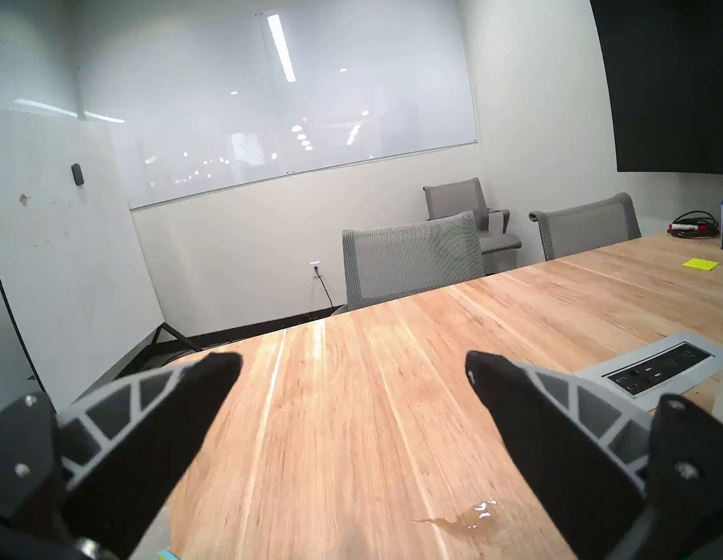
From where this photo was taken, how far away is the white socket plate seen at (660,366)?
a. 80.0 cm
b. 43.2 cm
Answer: b. 43.2 cm
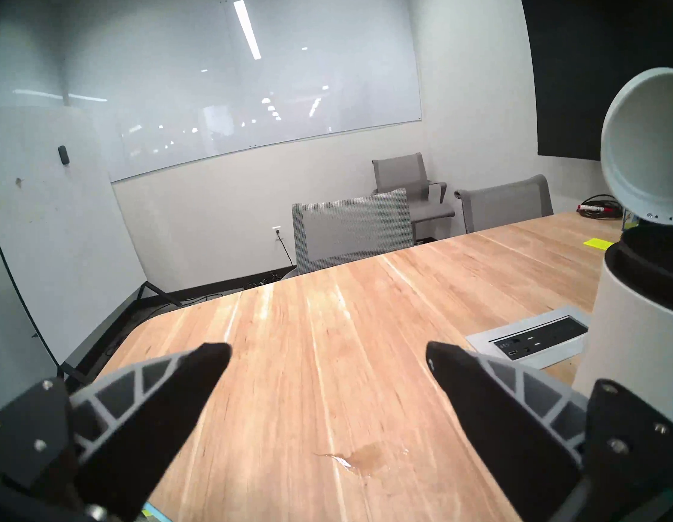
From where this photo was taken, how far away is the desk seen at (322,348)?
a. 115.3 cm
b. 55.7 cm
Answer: b. 55.7 cm
